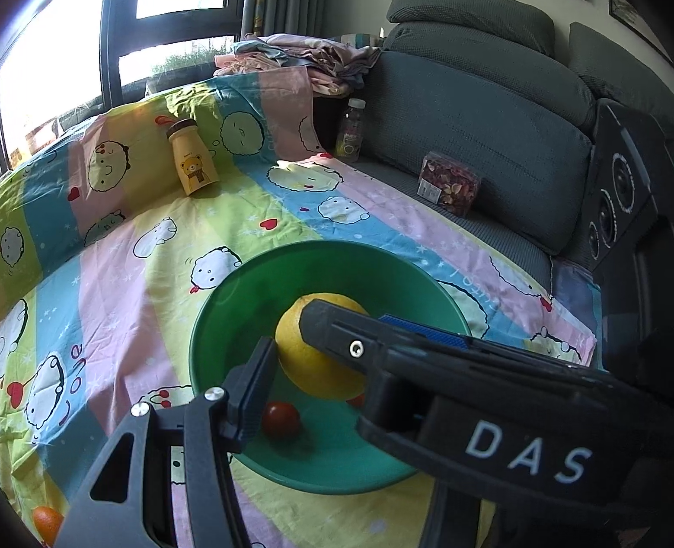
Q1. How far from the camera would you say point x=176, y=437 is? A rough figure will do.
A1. 6 centimetres

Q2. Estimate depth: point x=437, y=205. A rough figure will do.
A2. 51 centimetres

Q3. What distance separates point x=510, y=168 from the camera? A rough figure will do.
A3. 43 centimetres

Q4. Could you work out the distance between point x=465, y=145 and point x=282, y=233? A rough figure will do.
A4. 43 centimetres

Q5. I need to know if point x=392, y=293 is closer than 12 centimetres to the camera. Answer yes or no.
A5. No

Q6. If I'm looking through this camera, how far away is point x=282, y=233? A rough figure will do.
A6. 36 centimetres

